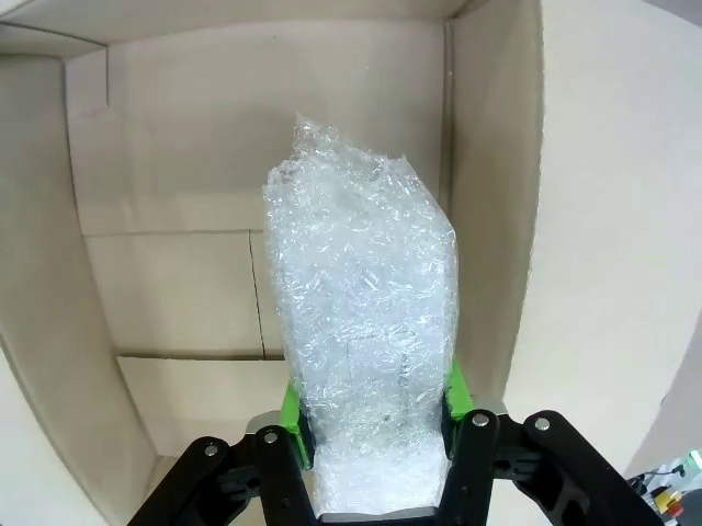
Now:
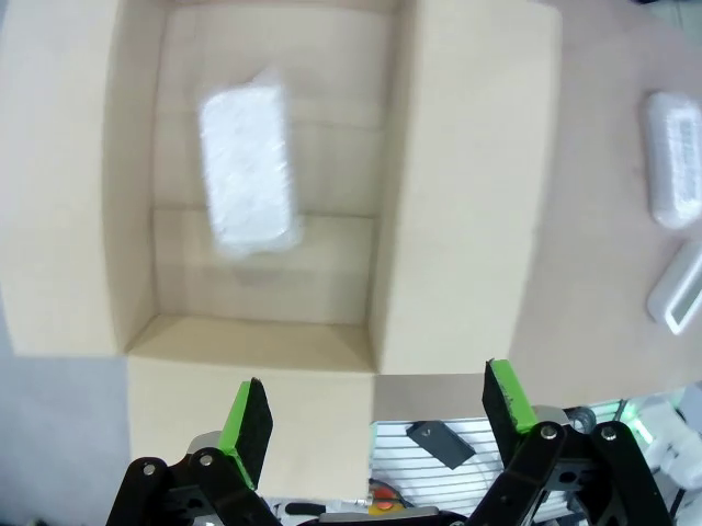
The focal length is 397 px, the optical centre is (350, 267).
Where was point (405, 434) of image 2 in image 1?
hidden
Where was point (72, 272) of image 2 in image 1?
[39, 479]
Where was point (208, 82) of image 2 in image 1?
[148, 173]
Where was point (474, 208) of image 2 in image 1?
[601, 403]
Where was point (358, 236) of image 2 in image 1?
hidden
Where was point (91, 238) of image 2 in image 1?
[43, 451]
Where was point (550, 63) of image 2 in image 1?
out of view
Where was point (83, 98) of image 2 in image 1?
out of view
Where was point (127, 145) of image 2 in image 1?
[47, 309]
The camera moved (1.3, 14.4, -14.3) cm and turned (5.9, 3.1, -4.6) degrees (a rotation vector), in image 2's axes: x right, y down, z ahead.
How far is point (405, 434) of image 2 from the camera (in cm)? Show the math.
Same point in image 1: hidden, so can't triangulate
Depth ≈ 68.1 cm
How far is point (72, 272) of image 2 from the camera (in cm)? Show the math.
Same point in image 1: (39, 479)
Lens distortion: too large to triangulate
Depth ≈ 30.1 cm
